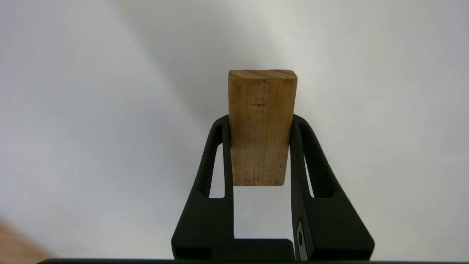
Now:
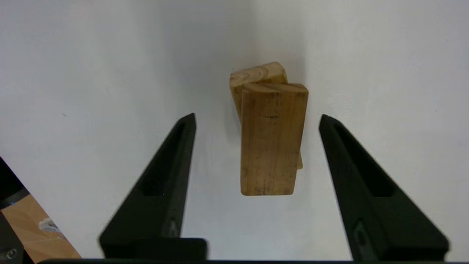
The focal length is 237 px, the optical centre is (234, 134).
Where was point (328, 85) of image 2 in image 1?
out of view
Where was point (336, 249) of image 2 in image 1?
[255, 19]
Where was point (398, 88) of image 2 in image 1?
out of view
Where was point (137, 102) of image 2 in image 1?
out of view
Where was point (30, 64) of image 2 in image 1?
out of view
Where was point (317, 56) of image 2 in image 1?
out of view
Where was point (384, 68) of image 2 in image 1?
out of view
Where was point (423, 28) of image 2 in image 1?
out of view
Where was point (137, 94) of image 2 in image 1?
out of view
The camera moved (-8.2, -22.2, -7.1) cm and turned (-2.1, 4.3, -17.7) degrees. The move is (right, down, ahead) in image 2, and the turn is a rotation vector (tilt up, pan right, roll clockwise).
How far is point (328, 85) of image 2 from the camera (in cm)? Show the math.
In image 1: out of view, so can't triangulate
Depth ≈ 17.7 cm
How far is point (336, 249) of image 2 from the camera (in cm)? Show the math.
In image 1: (255, 19)
Lens distortion: small
Without the rotation = (255, 19) rotated by (2.1, -4.3, 17.7) degrees = (273, 19)
Disparity in y = 19 - 249 = -230 px
Pixels from centre = 19 - 134 = -115 px
Depth = (focal length * move down - pixels from centre * move ahead) / disparity = (237 * (-22.2) - (-115) * (-7.1)) / (-230) = (-5261.4 - 816.5) / (-230) = -6077.9 / (-230) = 26.4 cm
